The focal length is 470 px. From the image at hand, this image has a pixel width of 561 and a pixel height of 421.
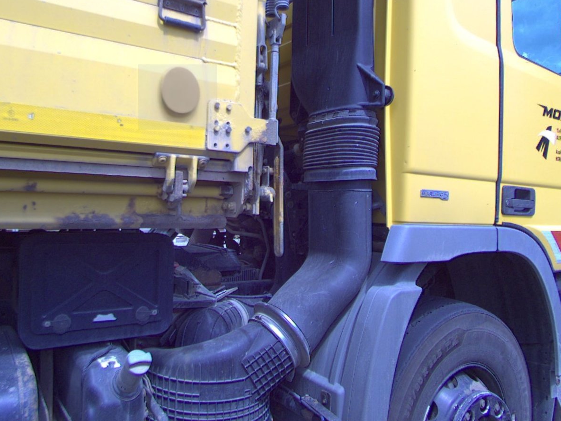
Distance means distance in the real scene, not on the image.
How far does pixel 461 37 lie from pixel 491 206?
2.18 ft

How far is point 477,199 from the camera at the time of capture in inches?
72.7

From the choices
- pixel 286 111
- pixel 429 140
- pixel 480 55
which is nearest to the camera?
pixel 429 140

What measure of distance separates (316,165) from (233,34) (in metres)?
0.60

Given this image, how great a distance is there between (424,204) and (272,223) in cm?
73

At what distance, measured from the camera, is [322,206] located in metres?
1.71

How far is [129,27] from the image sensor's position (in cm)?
107

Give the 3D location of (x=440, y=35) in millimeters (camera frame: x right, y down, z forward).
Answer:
(530, -564, 1610)

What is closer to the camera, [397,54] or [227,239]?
[397,54]

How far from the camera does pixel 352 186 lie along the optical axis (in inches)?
64.7

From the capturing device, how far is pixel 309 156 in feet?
5.98

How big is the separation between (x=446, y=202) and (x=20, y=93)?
1.51 m

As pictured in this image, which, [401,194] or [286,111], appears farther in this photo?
[286,111]

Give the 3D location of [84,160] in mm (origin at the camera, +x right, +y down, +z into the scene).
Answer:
(-439, -107, 1001)

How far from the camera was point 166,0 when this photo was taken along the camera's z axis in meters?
1.09

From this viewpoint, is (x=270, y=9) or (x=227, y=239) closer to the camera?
(x=270, y=9)

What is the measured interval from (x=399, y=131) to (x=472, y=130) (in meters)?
0.24

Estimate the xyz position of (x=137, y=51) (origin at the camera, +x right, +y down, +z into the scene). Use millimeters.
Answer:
(-423, -450, 1322)

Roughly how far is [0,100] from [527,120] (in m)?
2.04

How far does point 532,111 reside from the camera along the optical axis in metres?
2.15

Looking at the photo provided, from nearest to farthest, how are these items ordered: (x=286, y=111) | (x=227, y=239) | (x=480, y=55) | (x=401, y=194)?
(x=401, y=194)
(x=480, y=55)
(x=286, y=111)
(x=227, y=239)

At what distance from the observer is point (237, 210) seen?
9.00ft

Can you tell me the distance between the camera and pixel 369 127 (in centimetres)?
162
